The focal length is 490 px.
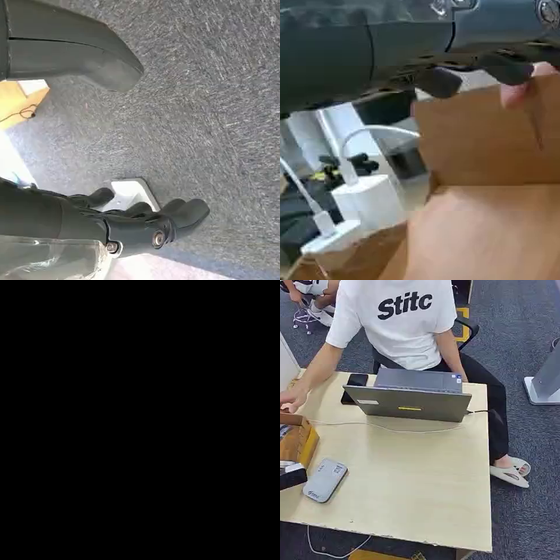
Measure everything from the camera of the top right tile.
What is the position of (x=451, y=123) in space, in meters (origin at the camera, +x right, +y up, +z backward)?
(0.020, 0.010, -0.298)

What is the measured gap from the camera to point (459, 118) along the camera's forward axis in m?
0.291

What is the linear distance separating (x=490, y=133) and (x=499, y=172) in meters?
0.027

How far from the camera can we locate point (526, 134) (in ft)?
0.865

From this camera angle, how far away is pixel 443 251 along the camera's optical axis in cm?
28.2

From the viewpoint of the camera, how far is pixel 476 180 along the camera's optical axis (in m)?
0.307

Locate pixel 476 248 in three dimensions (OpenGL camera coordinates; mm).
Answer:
(32, -60, -267)

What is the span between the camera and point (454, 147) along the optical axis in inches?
12.05

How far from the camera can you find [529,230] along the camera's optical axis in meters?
0.253

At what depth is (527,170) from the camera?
0.906ft

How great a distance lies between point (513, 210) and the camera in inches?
10.72

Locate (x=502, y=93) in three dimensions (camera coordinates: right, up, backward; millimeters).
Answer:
(45, 25, -260)

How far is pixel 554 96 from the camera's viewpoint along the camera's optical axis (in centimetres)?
24.0
